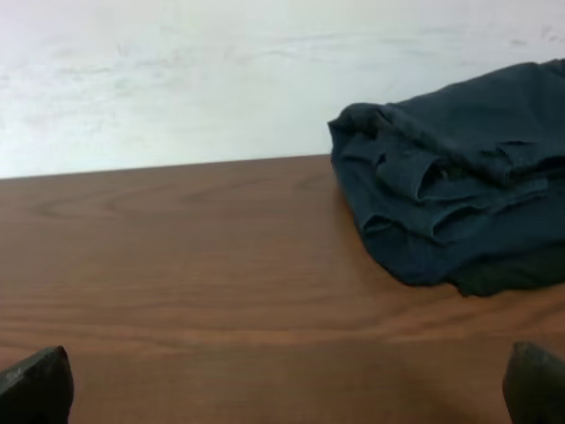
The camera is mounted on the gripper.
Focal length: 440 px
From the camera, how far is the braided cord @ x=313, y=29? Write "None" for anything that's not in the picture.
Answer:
None
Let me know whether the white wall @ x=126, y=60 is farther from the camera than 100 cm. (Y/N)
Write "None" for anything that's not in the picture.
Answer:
N.
